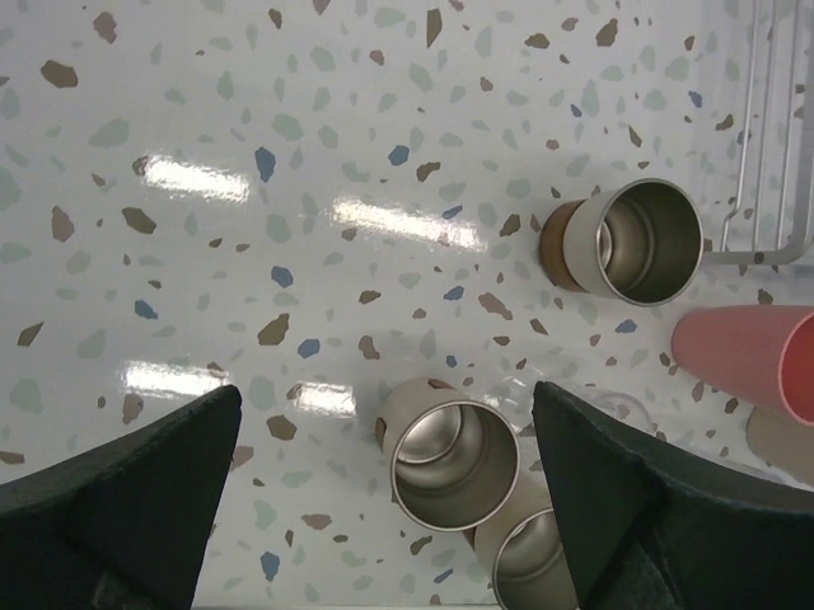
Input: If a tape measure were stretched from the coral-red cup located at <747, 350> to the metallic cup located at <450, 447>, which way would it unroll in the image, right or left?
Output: left
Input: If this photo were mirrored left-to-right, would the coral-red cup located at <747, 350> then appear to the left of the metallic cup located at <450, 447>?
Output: yes
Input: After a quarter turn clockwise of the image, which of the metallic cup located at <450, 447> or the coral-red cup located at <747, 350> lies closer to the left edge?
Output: the metallic cup
